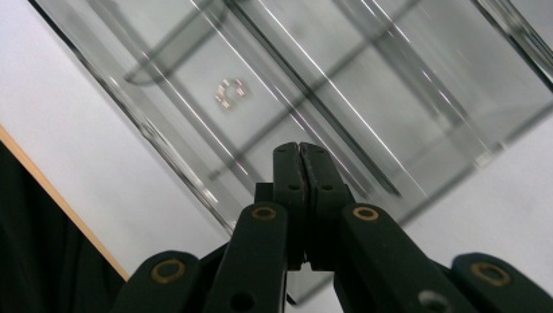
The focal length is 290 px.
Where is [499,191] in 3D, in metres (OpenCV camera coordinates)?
(0.113, 0.018, 0.148)

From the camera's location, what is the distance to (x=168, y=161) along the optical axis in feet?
0.52

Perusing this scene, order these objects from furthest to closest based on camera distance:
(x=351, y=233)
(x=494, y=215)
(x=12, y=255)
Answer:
1. (x=12, y=255)
2. (x=494, y=215)
3. (x=351, y=233)

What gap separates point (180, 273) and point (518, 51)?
0.18m

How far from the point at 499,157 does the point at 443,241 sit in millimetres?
51

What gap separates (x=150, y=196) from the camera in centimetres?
16.0

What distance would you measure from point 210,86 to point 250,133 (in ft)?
0.11

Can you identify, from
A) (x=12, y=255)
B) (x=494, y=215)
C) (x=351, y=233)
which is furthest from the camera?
(x=12, y=255)

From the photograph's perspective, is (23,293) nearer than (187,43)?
No

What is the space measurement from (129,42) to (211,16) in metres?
0.05

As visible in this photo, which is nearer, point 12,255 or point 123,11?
point 123,11

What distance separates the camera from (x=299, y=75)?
5.88 inches

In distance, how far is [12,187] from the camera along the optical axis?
19.7cm

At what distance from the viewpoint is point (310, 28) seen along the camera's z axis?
0.15 metres

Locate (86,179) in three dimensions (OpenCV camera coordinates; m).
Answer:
(-0.106, 0.013, 0.162)

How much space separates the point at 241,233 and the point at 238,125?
95 mm

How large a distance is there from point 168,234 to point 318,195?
0.375ft

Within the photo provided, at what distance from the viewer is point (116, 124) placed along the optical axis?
158mm

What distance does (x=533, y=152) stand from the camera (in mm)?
146

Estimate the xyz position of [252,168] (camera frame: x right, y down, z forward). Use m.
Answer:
(-0.013, 0.006, 0.155)

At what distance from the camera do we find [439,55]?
145mm

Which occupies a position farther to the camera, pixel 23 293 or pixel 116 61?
pixel 23 293

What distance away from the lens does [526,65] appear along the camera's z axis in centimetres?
14.3
